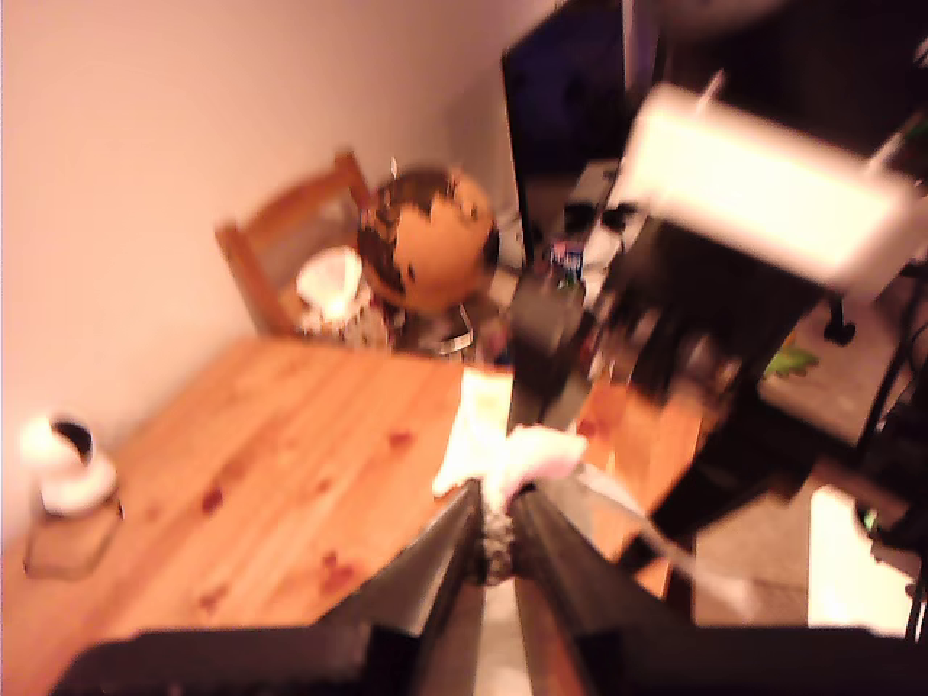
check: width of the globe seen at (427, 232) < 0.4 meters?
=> yes
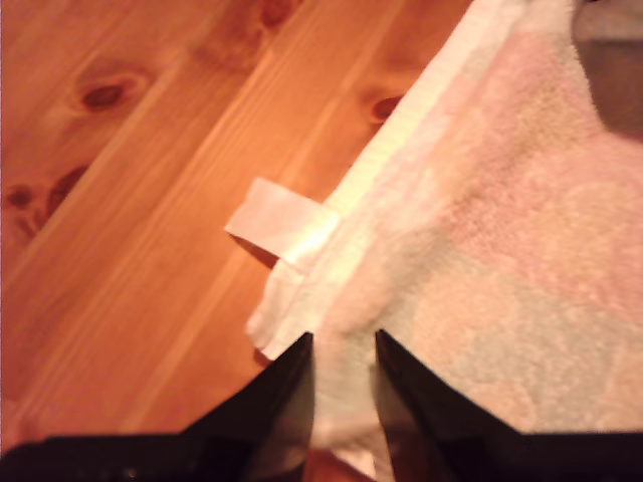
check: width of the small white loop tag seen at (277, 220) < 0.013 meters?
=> no
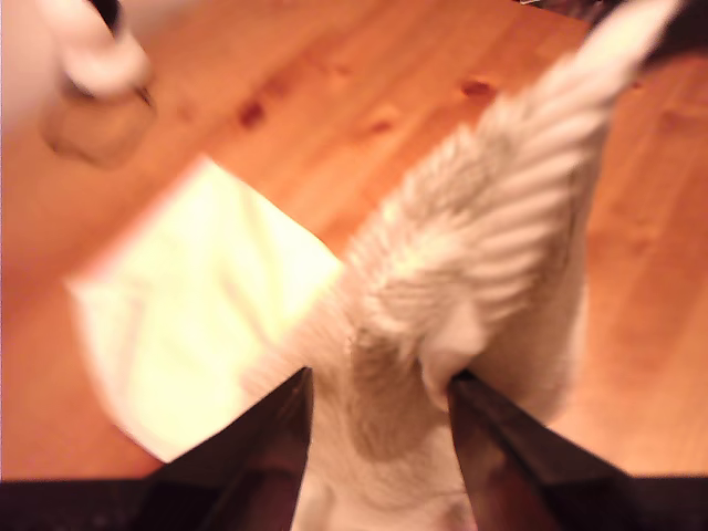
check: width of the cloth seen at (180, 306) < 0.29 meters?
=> yes
